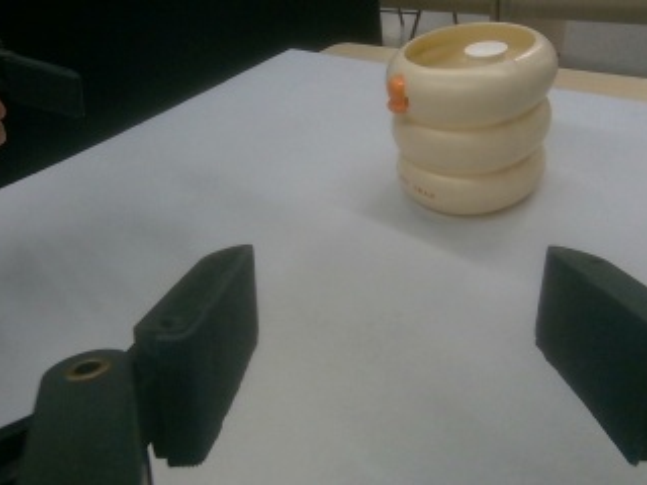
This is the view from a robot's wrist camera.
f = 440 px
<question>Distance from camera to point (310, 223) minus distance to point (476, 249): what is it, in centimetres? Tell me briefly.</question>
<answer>About 5.7 cm further away.</answer>
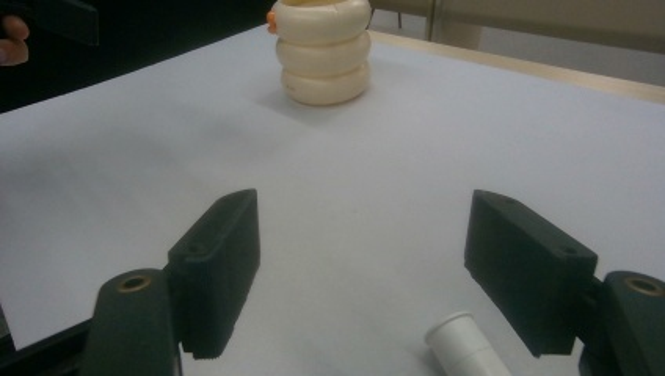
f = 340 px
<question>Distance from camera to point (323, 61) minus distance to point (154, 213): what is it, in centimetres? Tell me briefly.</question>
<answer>About 7.6 cm further away.</answer>
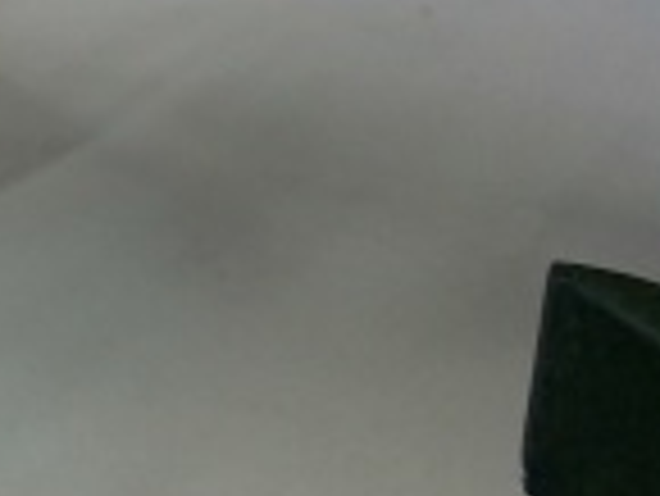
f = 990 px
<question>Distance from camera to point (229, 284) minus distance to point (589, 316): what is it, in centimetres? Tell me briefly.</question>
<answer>About 20.0 cm further away.</answer>
